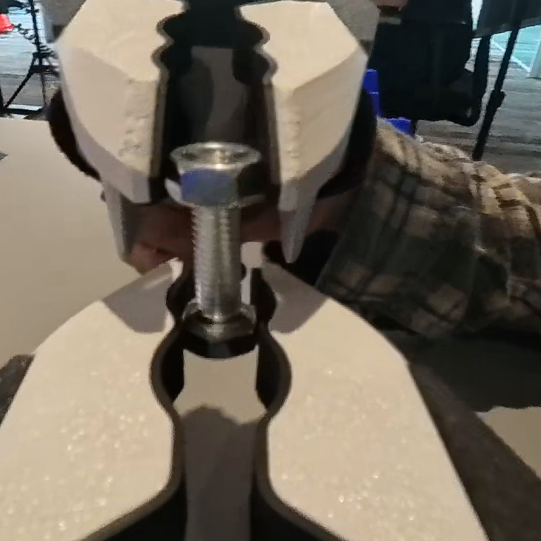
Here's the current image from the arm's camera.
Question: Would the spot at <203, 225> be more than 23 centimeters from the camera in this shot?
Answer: nope

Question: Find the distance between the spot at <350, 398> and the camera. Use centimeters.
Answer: Roughly 8.7 centimeters from the viewpoint.

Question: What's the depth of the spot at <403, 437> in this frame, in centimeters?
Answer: Estimated at 8.1 centimeters.

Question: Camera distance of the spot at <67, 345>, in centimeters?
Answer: That's 9.3 centimeters.

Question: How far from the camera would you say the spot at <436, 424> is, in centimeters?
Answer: Around 8.4 centimeters.

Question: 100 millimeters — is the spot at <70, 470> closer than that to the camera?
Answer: yep

